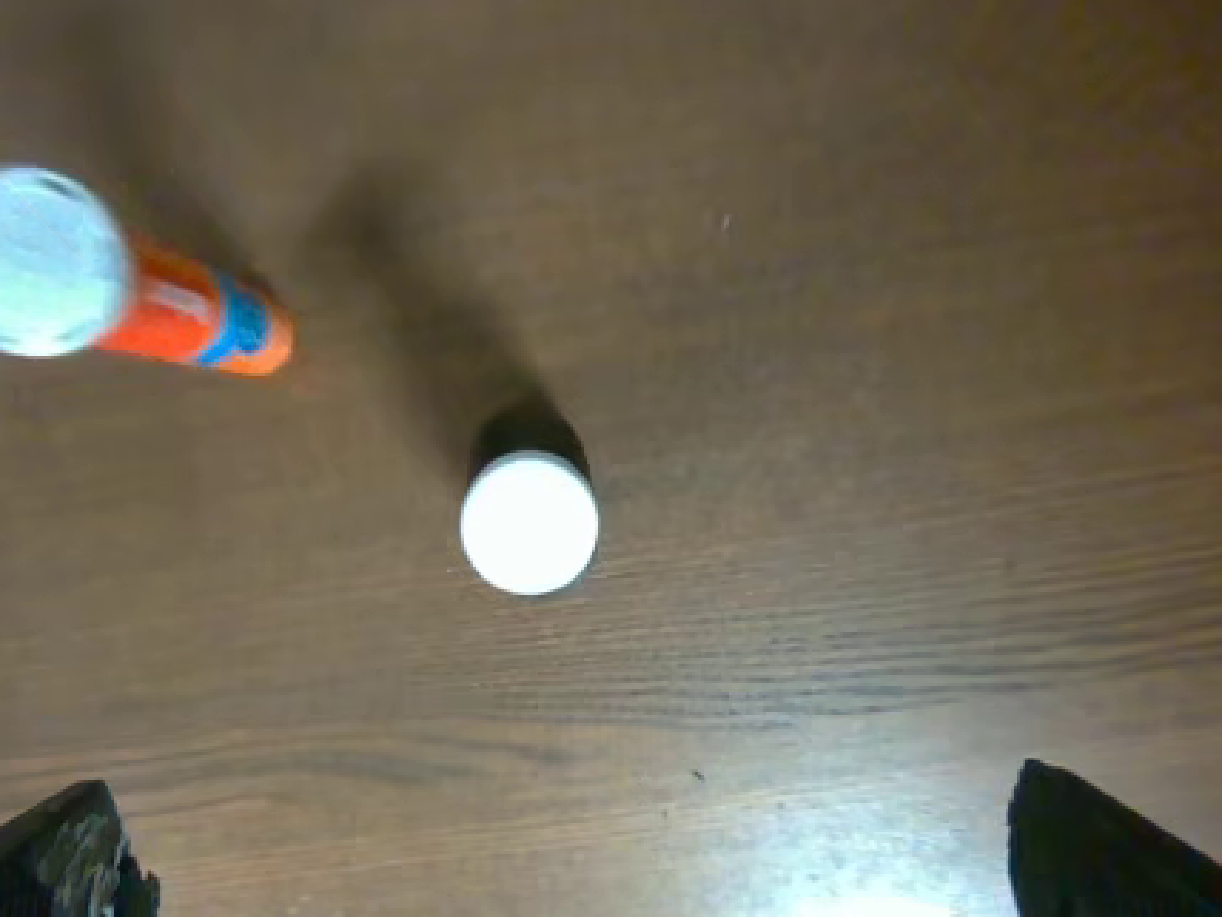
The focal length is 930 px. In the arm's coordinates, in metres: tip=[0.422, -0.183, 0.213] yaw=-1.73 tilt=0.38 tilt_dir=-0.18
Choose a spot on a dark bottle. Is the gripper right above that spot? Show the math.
Dark bottle: pixel (531, 519)
Going straight down, the gripper lands at: (527, 568)
Error right in the picture ≈ 0.000 m
Error up in the picture ≈ 0.025 m
Picture right, in the arm's axes = (cos(yaw), sin(yaw)) = (cos(-1.73), sin(-1.73)) = (-0.159, -0.987)
Picture up, in the arm's axes = (-sin(yaw), cos(yaw)) = (0.987, -0.159)
Move = error right × picture right + error up × picture up = 0.000 × (-0.159, -0.987) + 0.025 × (0.987, -0.159) = (0.025, -0.004) m
Target = tip + move = (0.422, -0.183) + (0.025, -0.004) = (0.447, -0.187) m
Distance to move = √(0.025² + (-0.004)²) = 0.025 m
Lined up (within 0.02 m)? 0.025 ≥ 0.02, so no
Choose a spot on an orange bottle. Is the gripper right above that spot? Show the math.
Orange bottle: pixel (118, 286)
Going straight down, the gripper lands at: (527, 568)
Error right in the picture ≈ -0.079 m
Error up in the picture ≈ 0.070 m
Picture right, in the arm's axes = (cos(yaw), sin(yaw)) = (cos(-1.73), sin(-1.73)) = (-0.159, -0.987)
Picture up, in the arm's axes = (-sin(yaw), cos(yaw)) = (0.987, -0.159)
Move = error right × picture right + error up × picture up = -0.079 × (-0.159, -0.987) + 0.070 × (0.987, -0.159) = (0.082, 0.067) m
Target = tip + move = (0.422, -0.183) + (0.082, 0.067) = (0.504, -0.116) m
Distance to move = √(0.082² + 0.067²) = 0.106 m
Lined up (within 0.02 m)? 0.106 ≥ 0.02, so no
